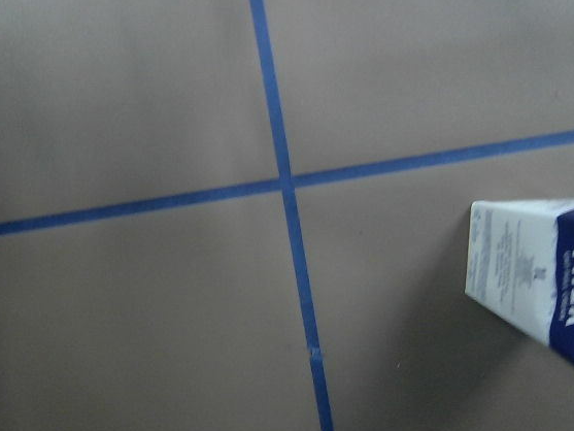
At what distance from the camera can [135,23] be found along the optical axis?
13.55 inches

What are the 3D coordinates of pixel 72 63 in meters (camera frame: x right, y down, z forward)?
(-0.159, -0.113, 0.347)

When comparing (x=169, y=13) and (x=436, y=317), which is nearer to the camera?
(x=169, y=13)

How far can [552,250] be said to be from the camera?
10.15 inches

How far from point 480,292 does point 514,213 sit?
0.235 feet

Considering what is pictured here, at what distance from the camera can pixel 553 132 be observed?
357 millimetres

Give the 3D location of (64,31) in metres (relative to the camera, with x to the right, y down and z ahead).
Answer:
(-0.164, -0.136, 0.344)

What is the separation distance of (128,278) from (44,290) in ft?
0.216

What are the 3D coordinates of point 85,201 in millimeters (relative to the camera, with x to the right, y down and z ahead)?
(-153, -11, 358)

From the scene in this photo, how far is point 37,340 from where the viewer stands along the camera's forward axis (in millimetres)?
369

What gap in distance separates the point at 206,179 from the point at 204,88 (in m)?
0.068

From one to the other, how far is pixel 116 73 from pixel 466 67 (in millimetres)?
256

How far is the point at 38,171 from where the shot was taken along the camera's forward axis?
13.97 inches

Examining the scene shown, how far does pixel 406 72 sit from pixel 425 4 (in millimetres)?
50

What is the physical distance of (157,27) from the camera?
0.345 metres

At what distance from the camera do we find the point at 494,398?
0.380m

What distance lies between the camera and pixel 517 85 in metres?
0.353

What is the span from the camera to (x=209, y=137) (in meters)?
0.354

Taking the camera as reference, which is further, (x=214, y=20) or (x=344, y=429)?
(x=344, y=429)

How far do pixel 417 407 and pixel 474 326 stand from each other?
78 mm
